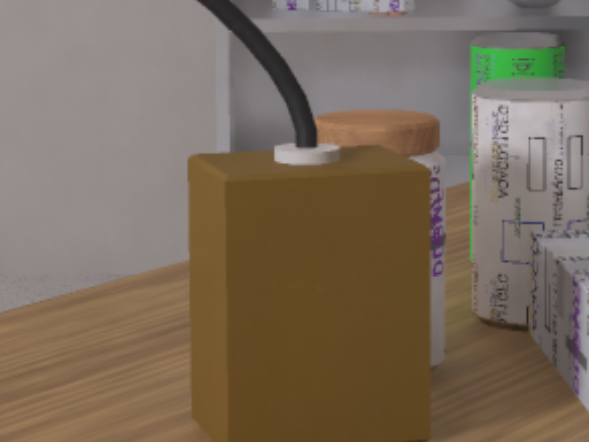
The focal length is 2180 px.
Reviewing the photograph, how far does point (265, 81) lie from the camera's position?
2898 mm

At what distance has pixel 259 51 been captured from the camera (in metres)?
0.899

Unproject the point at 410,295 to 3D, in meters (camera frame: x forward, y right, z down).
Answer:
(0.892, 0.047, 0.030)

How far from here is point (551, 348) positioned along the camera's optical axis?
1034mm

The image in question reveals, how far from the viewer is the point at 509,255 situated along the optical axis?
109.2cm

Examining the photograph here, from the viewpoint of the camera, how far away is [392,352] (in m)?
0.894

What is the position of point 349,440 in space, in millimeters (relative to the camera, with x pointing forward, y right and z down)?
(896, 23, 90)

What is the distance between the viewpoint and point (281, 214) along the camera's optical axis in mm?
871

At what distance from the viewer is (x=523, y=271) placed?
109.1 cm

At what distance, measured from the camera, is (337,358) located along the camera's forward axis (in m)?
0.888

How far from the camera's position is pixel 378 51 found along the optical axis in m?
2.892
